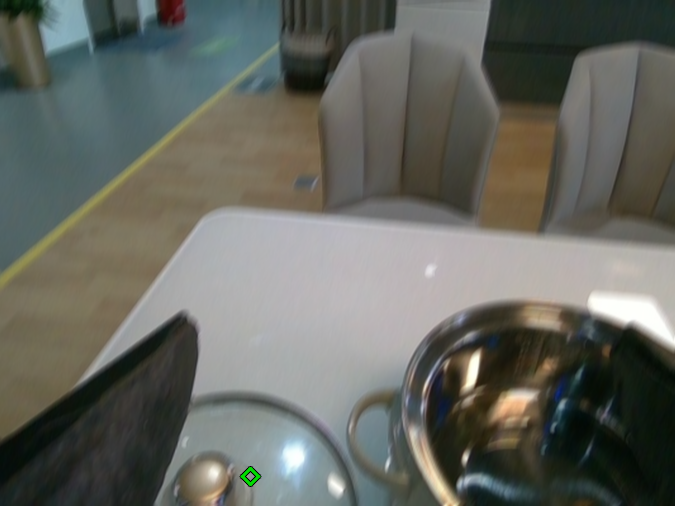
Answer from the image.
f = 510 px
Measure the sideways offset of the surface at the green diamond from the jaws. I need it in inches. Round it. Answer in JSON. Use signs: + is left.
{"left_in": 4}
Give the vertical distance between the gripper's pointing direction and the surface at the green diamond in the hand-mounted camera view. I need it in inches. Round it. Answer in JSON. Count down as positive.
{"down_in": 13}
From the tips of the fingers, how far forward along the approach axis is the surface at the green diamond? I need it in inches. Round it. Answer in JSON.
{"estimate_in": 8}
